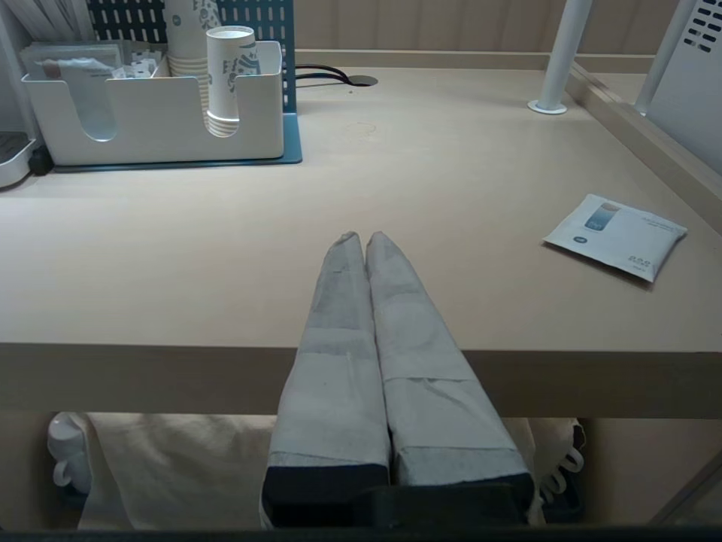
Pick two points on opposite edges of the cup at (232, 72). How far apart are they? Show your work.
Real size: about 5.8 cm
Opposite edges: (208, 73), (260, 72)
Size in pixels = sqrt((260 - 208)^2 + (73 - 72)^2) = 52 px
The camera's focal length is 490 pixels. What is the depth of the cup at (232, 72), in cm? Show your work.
Depth = focal length * real size / size in pixels = 490 * 5.8 / 52 = 54.7 cm
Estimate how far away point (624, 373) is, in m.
0.391
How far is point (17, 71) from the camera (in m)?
0.542
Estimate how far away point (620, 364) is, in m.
0.382
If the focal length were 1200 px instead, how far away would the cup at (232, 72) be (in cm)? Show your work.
Depth = focal length * real size / size in pixels = 1200 * 5.8 / 52 = 133.8 cm
